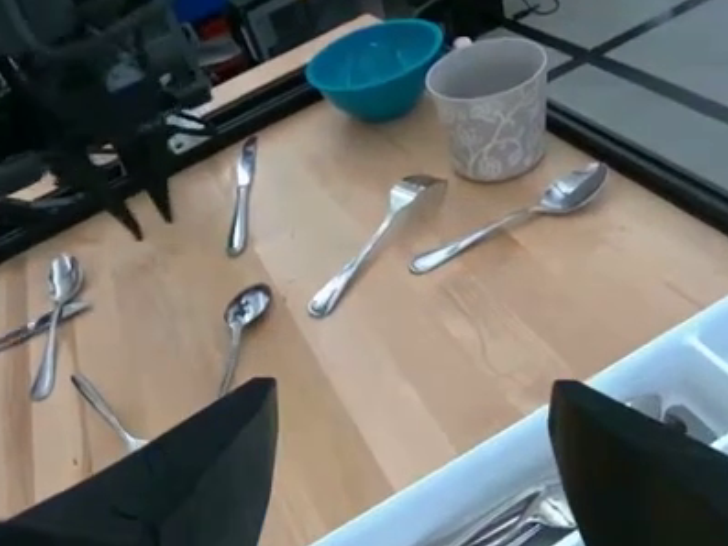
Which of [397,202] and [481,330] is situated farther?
[397,202]

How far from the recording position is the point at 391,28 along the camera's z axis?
705mm

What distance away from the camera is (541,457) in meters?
0.323

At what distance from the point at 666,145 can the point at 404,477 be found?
1.794 metres

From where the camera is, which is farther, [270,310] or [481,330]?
[270,310]

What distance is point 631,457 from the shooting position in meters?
0.079

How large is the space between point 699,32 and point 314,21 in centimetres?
145.9

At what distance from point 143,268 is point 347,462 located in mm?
334

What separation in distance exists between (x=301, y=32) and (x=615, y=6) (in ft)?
4.341

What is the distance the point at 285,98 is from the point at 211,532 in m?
0.731

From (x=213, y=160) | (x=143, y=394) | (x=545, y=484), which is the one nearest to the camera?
(x=545, y=484)

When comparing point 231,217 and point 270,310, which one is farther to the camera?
point 231,217

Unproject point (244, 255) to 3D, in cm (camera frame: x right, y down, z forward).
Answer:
(-11.5, -1.6, 57.4)

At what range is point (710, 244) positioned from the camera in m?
0.427

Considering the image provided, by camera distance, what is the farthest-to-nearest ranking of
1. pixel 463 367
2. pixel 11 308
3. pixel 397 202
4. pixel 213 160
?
pixel 213 160, pixel 11 308, pixel 397 202, pixel 463 367

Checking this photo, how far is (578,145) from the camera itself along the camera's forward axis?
21.40 inches

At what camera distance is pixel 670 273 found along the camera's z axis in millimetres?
419

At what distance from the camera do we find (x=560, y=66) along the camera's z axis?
232.6 cm

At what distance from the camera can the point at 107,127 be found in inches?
17.12

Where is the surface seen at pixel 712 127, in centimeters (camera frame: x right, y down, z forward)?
(106.3, -44.4, 182.6)

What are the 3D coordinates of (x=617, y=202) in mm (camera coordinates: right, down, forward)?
(205, -57, 485)

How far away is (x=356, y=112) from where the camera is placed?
0.657 m
